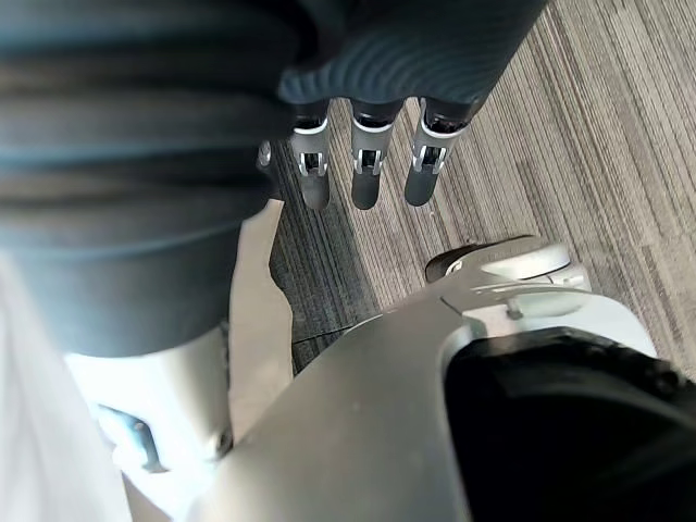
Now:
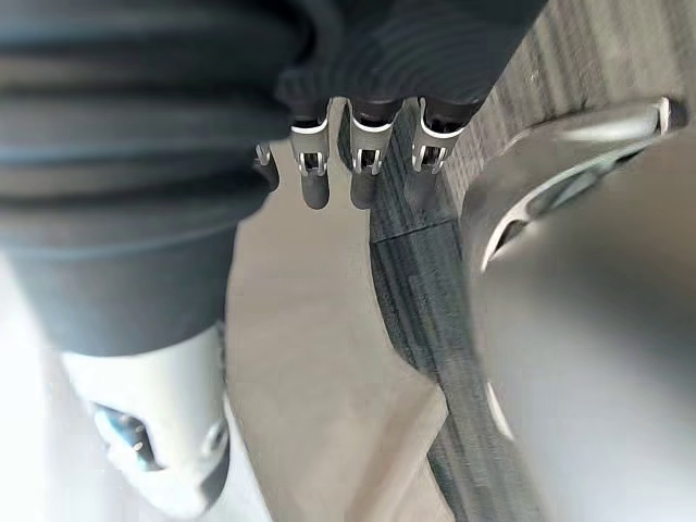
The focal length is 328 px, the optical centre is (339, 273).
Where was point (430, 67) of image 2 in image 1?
on the gripper
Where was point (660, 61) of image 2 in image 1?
[523, 203]
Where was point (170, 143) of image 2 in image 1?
on the gripper
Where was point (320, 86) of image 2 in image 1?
on the gripper
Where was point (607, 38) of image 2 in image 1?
[482, 187]
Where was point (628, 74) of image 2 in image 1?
[500, 212]
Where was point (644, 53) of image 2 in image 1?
[510, 198]
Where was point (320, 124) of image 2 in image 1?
on the gripper
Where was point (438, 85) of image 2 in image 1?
on the gripper
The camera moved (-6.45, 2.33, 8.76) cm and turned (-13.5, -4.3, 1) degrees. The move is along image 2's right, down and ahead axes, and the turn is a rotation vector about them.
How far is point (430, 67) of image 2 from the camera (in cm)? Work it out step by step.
Same point in image 1: it moves with the camera, so can't triangulate
Estimated depth ≈ 6.8 cm
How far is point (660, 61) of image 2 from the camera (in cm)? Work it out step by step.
Same point in image 1: (523, 203)
Lens distortion: too large to triangulate
Estimated depth ≈ 42.7 cm
